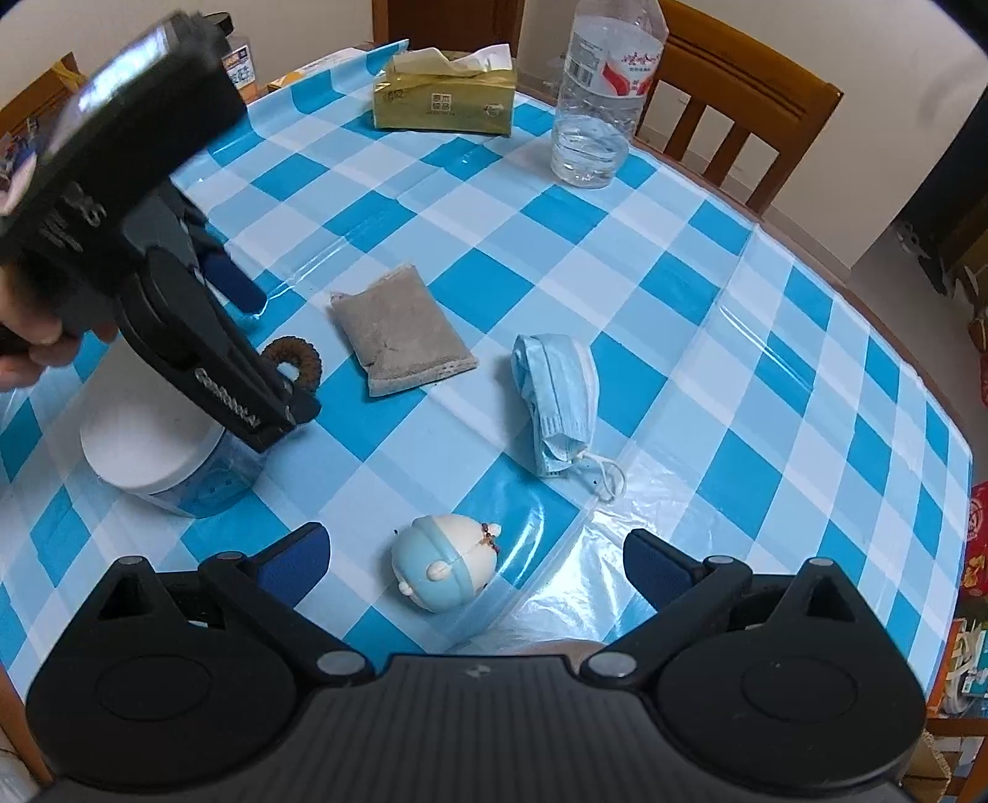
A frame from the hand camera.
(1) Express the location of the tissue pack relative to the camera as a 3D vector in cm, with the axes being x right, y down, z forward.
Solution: (-4.2, -29.9, 33.3)
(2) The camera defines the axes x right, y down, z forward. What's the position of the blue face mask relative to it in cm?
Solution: (3.9, -2.8, 24.0)
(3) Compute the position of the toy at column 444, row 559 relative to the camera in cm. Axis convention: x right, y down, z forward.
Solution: (-1.5, 5.8, 19.0)
